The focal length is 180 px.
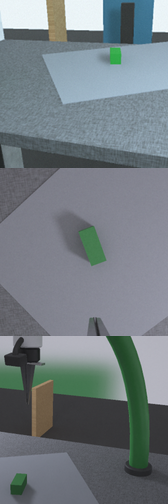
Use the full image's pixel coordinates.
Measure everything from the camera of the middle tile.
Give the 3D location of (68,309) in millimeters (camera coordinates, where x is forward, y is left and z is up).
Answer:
(378, 32, -123)

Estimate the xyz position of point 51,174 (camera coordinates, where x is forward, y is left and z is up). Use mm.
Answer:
(333, 61, 145)

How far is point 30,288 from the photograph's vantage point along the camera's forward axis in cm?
36.6

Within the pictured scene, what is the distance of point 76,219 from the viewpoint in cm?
34.7

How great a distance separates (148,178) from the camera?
0.34 m

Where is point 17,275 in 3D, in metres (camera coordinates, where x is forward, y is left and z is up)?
(0.361, 0.136, -0.048)

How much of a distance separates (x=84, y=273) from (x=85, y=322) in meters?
0.11

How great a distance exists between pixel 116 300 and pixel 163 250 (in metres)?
0.14

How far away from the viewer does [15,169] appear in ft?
1.08

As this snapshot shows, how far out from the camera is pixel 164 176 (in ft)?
1.12

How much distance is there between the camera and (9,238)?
34.8 cm

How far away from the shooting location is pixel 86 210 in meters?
0.34

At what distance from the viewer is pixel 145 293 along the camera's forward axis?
37.8 cm

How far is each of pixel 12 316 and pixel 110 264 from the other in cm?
23.4

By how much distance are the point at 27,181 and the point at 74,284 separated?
22.1cm

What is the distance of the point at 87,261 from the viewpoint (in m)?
0.36
